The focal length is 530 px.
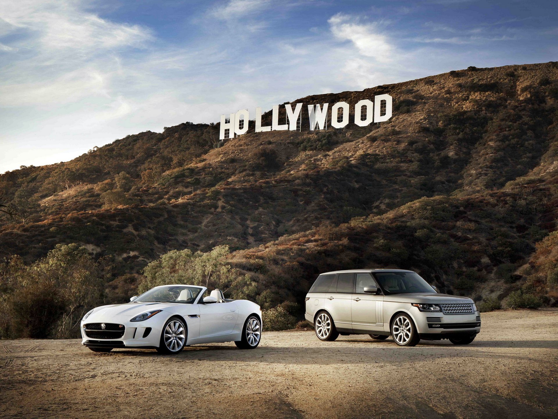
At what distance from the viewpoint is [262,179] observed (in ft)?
232

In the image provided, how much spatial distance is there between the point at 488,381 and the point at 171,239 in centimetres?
4704

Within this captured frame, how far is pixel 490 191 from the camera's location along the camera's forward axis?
53875mm

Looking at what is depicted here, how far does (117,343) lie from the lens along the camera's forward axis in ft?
33.0

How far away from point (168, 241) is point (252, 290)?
24559 mm

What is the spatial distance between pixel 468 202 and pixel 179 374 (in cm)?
4715

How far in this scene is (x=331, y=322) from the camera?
1424 cm

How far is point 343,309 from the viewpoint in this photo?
1389 centimetres

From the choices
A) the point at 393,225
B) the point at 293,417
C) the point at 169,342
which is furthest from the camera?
the point at 393,225

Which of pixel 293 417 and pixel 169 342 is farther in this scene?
pixel 169 342

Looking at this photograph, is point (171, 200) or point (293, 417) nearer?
point (293, 417)

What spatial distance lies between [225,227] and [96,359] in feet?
153

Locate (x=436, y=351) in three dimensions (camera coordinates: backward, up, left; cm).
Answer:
(-1122, -299, -332)

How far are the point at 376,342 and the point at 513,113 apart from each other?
75102 mm

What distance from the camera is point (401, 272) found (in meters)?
14.1

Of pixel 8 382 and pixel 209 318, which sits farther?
pixel 209 318

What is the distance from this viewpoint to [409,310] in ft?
41.1

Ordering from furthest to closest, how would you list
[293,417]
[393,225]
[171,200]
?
[171,200] > [393,225] > [293,417]

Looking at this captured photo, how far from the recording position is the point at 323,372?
8531 millimetres

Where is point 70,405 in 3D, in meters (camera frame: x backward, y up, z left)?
(-6.05, -2.23, 2.37)

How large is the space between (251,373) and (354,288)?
19.9 feet

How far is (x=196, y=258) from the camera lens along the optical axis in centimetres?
3212

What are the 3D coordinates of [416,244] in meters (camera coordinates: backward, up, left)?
(-43.38, -2.88, -11.17)
